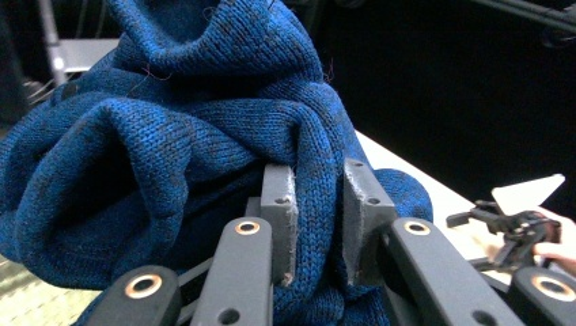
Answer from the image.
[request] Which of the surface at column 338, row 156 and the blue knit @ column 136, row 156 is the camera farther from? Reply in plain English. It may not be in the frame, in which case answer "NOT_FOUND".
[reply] The surface at column 338, row 156 lies farther out.
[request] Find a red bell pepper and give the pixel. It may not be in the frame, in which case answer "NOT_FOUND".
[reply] NOT_FOUND
